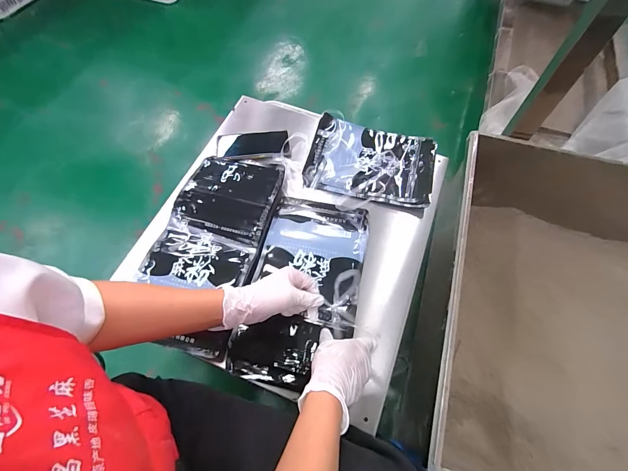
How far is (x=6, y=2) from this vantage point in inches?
64.10

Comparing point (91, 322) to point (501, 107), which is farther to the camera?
point (501, 107)

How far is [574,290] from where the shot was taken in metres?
0.87

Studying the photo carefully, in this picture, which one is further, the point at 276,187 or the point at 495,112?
the point at 495,112

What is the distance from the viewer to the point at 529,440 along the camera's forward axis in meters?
0.73

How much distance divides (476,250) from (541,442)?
499 millimetres

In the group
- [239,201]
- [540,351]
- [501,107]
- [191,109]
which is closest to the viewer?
[239,201]

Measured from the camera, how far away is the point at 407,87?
5.201 ft

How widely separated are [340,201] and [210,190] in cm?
25.5

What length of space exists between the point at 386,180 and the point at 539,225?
0.63m

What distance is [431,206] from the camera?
0.63 meters

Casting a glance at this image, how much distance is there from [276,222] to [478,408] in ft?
2.18

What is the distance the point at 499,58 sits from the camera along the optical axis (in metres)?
1.22

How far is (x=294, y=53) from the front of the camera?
1340 mm

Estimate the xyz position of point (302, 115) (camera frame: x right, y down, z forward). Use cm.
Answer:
(-2.7, -28.3, 73.7)

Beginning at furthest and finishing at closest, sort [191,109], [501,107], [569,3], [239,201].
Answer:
1. [569,3]
2. [191,109]
3. [501,107]
4. [239,201]

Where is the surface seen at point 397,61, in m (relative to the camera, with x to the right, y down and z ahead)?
(0.421, -0.874, 1.568)

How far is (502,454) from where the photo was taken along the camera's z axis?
0.71m

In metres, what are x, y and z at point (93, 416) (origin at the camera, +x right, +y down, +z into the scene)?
(-0.134, 0.110, 0.188)

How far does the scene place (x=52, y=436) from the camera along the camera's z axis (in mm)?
163

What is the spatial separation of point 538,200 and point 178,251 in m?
1.00

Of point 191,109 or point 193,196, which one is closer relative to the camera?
point 193,196

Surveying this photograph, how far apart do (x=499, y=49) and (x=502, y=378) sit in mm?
1201
